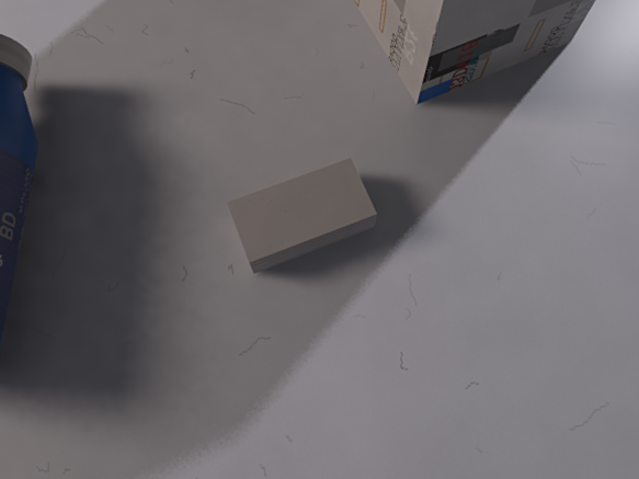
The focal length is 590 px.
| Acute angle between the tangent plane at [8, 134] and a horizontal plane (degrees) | 61 |
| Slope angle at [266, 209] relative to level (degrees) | 0 |
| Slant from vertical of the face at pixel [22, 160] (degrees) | 7 |
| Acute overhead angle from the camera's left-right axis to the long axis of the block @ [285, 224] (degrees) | 22 |
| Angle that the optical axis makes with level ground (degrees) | 71 |
